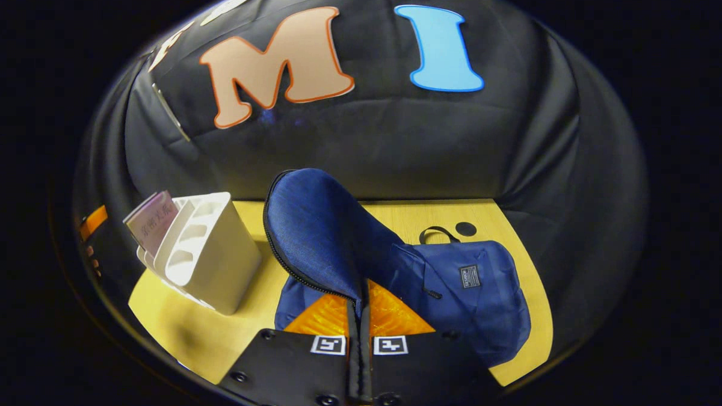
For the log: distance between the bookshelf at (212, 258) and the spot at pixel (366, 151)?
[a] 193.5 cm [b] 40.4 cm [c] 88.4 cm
[b]
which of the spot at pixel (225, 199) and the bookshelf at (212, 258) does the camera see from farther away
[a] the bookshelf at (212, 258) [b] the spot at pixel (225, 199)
[b]
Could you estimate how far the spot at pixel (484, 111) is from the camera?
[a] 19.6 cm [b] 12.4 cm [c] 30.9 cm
[c]
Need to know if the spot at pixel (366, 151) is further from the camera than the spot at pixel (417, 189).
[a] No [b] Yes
[a]
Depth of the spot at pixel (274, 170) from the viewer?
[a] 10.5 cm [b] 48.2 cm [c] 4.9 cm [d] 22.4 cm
[b]
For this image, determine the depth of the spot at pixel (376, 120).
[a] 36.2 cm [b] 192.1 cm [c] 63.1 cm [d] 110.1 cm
[a]
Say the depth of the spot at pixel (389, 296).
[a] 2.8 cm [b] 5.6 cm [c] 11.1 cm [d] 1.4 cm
[c]
